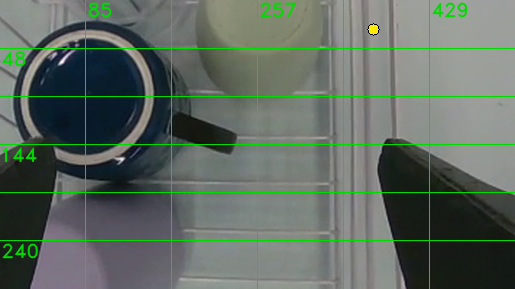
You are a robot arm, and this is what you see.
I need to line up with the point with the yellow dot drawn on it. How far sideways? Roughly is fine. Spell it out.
right by four inches
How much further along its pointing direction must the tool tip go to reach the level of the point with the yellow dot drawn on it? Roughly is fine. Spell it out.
eight inches
